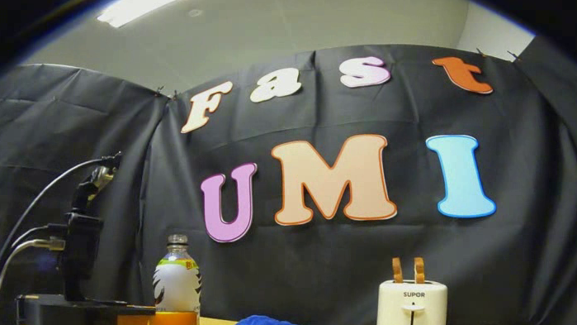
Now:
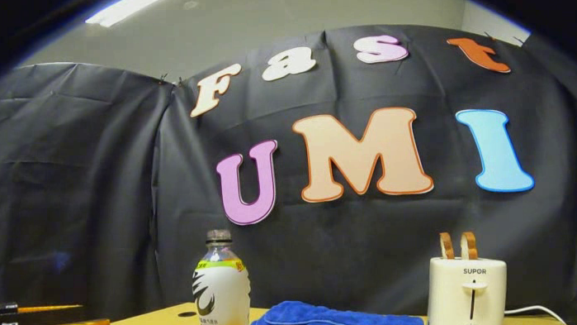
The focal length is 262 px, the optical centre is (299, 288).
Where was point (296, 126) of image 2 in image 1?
[275, 151]
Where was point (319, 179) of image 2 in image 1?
[291, 204]
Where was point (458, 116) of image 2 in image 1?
[428, 142]
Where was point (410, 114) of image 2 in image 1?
[382, 141]
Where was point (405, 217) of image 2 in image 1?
[369, 241]
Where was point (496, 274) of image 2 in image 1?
[435, 297]
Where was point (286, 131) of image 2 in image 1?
[266, 155]
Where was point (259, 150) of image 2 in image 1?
[240, 171]
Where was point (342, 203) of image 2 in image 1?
[312, 227]
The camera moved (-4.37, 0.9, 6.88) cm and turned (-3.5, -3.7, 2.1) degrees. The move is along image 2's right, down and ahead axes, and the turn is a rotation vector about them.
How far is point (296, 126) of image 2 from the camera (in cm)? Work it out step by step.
In image 1: (275, 151)
Lens distortion: too large to triangulate
Depth ≈ 73.4 cm
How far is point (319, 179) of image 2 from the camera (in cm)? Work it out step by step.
In image 1: (291, 204)
Lens distortion: too large to triangulate
Depth ≈ 73.6 cm
